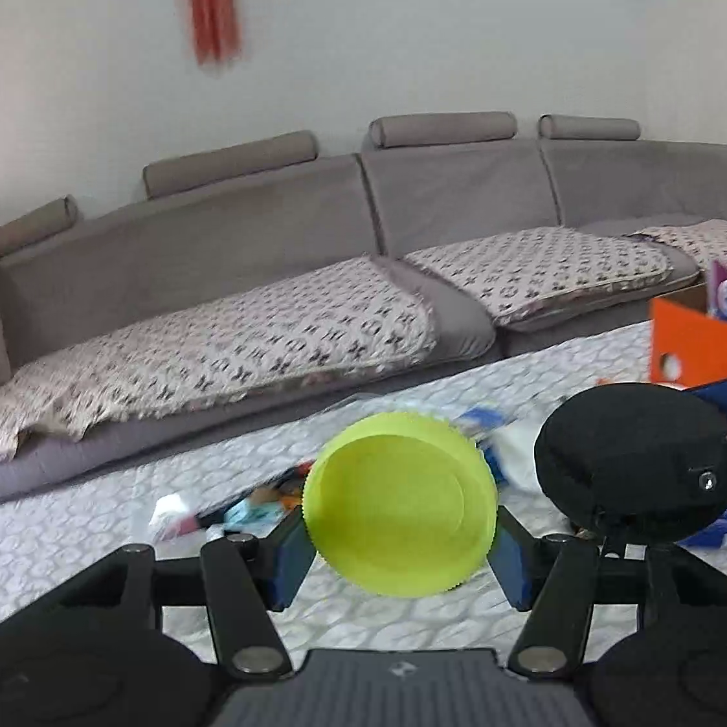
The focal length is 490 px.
true width of the lime-green round plastic lid located at (399, 502): 2.0 inches
the lime-green round plastic lid located at (399, 502) depth from viewpoint: 5.0 inches
